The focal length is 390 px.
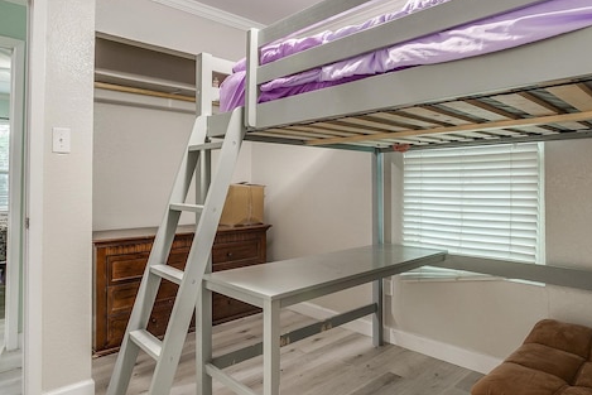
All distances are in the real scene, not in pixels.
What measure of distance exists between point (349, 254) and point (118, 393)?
4.40 feet

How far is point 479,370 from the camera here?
94.2 inches

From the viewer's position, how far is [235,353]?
1.96 m

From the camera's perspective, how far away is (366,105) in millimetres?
1214

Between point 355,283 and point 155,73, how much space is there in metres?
2.45

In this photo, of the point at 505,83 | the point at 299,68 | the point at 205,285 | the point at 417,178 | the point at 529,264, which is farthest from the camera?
the point at 417,178

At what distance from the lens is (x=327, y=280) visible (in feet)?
5.60

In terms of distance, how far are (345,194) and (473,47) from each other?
84.5 inches

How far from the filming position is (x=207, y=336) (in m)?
1.91

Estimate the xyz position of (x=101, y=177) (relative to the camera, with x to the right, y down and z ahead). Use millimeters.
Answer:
(-1440, -155, 2938)

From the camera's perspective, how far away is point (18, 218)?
267 cm

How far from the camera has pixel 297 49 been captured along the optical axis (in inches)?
57.4

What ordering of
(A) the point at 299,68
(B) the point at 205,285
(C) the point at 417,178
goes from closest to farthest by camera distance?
(A) the point at 299,68 → (B) the point at 205,285 → (C) the point at 417,178

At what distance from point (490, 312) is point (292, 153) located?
1.96 m

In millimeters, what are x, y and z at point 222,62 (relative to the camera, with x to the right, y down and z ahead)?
(-400, -745, 2132)

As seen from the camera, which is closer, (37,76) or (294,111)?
(294,111)

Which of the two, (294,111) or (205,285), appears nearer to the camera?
(294,111)

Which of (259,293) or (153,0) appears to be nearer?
(259,293)

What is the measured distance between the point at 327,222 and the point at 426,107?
6.60ft

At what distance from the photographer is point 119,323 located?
2690mm

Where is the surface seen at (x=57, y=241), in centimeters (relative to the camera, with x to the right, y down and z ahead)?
(-121, 22, 204)

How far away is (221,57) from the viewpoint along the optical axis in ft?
10.8

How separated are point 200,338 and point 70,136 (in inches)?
48.4
